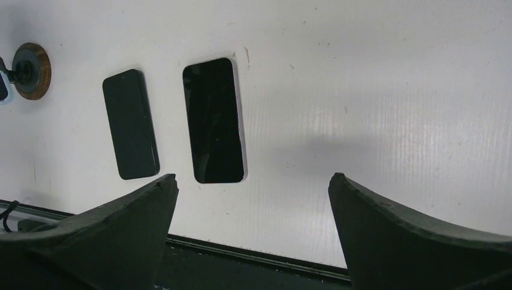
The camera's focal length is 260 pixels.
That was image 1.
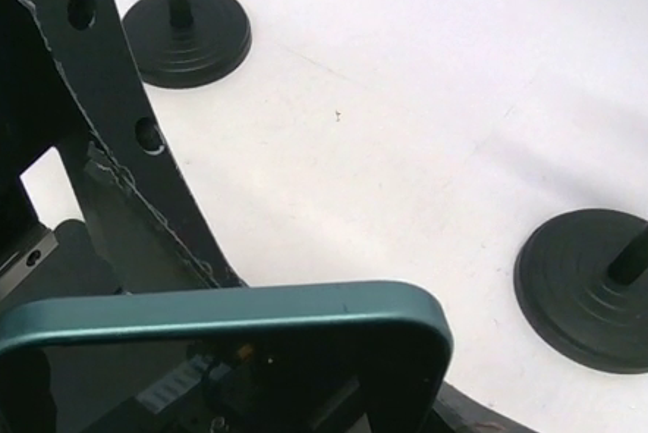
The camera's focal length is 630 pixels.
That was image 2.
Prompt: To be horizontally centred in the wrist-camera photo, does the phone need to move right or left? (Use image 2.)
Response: right

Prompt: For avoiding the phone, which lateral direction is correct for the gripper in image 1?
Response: right

